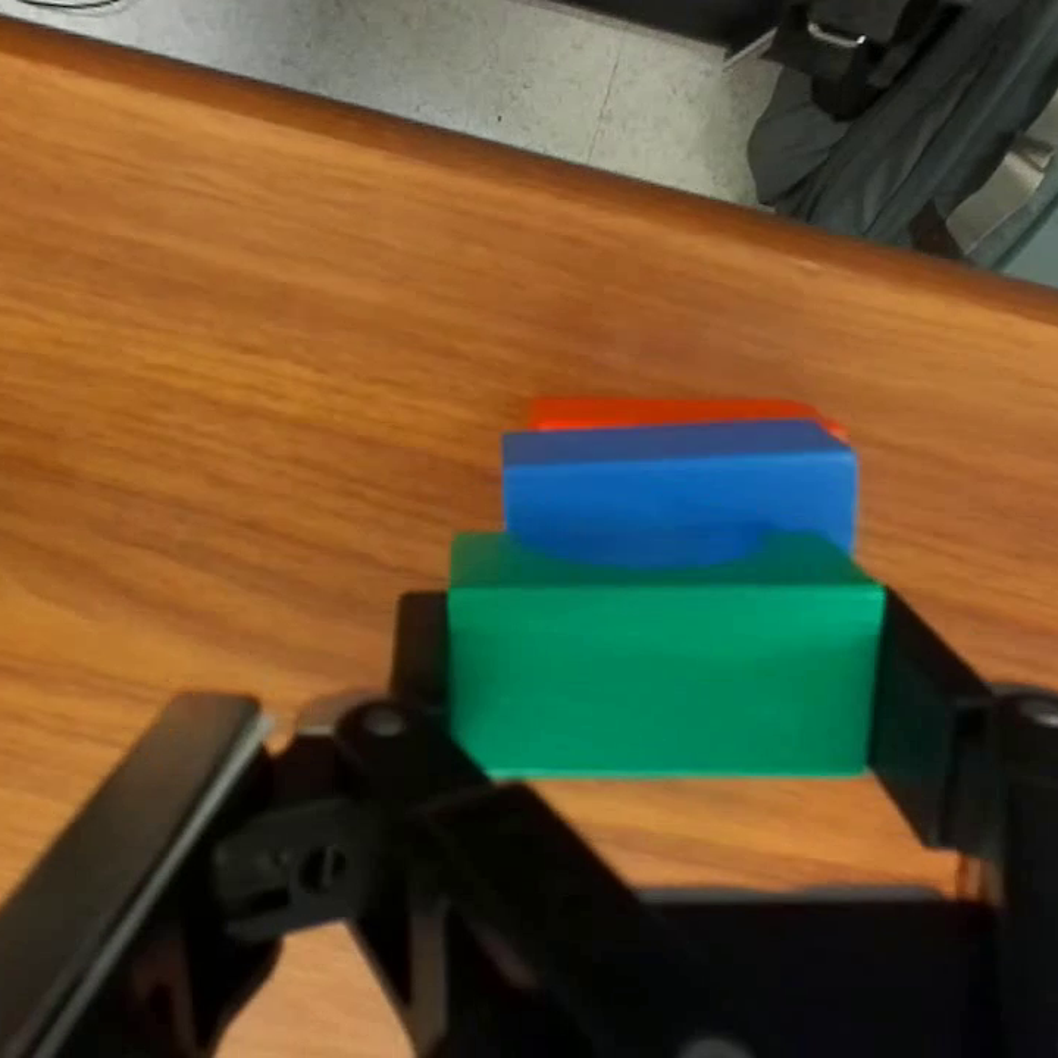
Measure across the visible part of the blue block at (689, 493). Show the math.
Actual span: about 5.7 cm
Edges: (503, 498), (857, 489)
Span in the image = sqrt((857 - 503)^2 + (498 - 489)^2) = 354 px
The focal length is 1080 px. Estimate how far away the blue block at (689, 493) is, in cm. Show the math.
Distance from the camera = focal length * actual span / span in the image = 1080 * 5.7 / 354 = 17.4 cm
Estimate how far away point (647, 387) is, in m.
0.25
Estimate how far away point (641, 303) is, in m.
0.25
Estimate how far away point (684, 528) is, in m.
0.17
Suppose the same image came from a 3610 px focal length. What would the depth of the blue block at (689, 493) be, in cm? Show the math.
Distance from the camera = focal length * actual span / span in the image = 3610 * 5.7 / 354 = 58.1 cm
